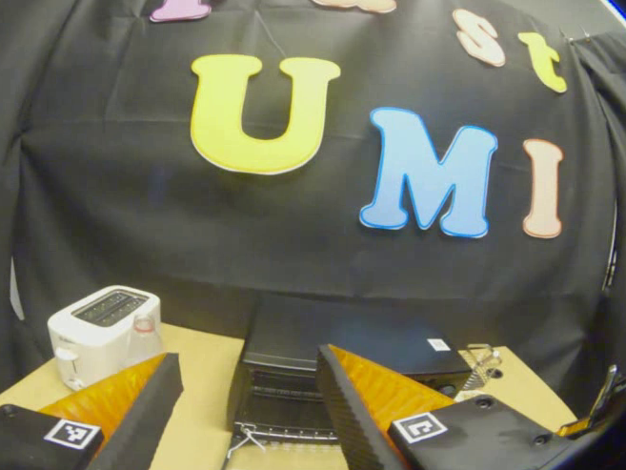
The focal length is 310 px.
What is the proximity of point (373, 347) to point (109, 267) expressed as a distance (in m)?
0.672

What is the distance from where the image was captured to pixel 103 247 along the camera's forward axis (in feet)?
2.135

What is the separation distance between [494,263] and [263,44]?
0.892 metres

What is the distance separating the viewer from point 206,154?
0.637m

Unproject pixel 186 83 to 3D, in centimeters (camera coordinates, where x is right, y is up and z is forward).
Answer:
(-28.8, 42.1, 60.6)

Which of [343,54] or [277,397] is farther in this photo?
[343,54]

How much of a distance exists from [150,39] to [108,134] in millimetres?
332

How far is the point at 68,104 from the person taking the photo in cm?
55.5

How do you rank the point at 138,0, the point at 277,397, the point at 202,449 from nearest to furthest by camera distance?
1. the point at 202,449
2. the point at 277,397
3. the point at 138,0

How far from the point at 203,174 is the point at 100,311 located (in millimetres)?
407

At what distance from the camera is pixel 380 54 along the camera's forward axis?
639mm

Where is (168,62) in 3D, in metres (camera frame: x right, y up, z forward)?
(-0.340, 0.502, 0.591)

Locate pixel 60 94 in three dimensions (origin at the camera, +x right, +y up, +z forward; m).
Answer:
(-0.677, 0.453, 0.543)

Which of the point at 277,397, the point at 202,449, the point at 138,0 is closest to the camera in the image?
the point at 202,449

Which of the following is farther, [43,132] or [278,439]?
[43,132]

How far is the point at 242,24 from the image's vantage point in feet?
1.966

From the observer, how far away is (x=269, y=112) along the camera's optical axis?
0.652m

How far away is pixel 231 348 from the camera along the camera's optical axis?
0.691 metres

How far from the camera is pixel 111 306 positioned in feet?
1.514

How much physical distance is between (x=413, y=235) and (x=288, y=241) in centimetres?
31.0

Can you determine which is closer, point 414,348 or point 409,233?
point 414,348

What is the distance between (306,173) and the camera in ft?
2.225

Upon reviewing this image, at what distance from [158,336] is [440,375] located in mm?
416
